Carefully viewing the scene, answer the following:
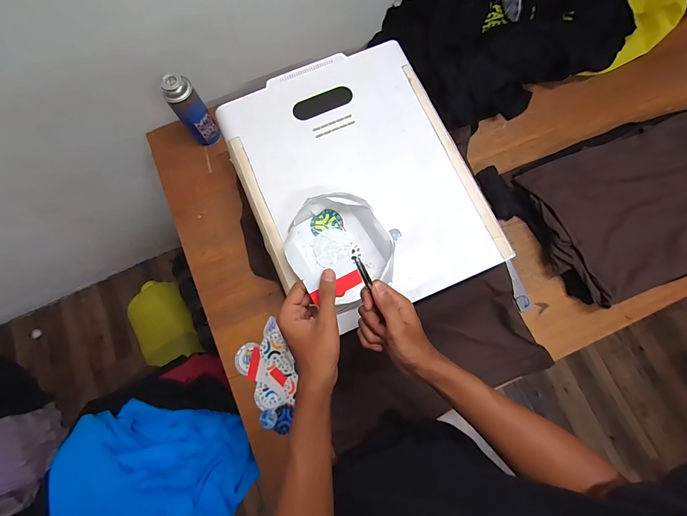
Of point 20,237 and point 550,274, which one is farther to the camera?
point 20,237

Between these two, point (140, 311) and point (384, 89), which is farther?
point (140, 311)

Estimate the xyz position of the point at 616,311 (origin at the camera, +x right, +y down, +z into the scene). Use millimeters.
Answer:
(595, 116, 719)

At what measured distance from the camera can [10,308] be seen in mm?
1462

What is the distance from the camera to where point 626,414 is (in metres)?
1.39

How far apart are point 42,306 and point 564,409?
2387 millimetres

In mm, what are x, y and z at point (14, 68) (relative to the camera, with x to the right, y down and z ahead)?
(-1063, -611, 1066)

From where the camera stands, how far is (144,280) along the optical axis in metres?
1.57

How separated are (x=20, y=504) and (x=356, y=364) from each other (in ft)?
5.18

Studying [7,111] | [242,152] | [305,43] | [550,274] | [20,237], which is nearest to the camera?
[242,152]

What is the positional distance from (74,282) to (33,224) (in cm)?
30.8

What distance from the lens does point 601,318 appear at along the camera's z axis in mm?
710

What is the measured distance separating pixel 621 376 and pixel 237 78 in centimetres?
186.7

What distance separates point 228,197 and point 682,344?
1.94 m

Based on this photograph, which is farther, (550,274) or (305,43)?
(305,43)

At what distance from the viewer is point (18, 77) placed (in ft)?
3.58

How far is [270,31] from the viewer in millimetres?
874

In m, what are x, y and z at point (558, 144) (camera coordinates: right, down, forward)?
(0.512, -0.271, 0.786)

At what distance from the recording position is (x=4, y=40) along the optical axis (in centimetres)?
99.2

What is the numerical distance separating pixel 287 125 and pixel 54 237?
137.5cm

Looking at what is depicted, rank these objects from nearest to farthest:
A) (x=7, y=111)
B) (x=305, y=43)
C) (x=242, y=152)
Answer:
(x=242, y=152)
(x=305, y=43)
(x=7, y=111)

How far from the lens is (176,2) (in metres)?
0.78

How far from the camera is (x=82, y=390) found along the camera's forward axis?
1.41 m
